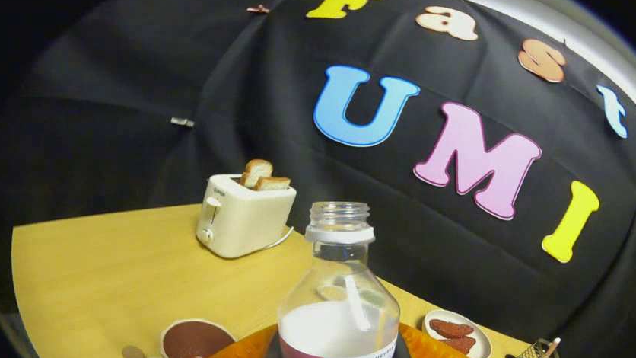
**I'd like the distance from the camera to the cream toaster near column 243, row 218. I need it in millimeters.**
Around 475 mm.

**Let me check the distance from the cream toaster near column 243, row 218 to point column 145, row 220. I need it in millimeters.**
Around 309 mm.

**In this picture, how far from the camera is point column 218, row 126? I need it in millimeters.**
Around 1001 mm.

**I'd like to know which is nearer the camera: point column 212, row 268 or point column 309, row 289.**
Point column 309, row 289.

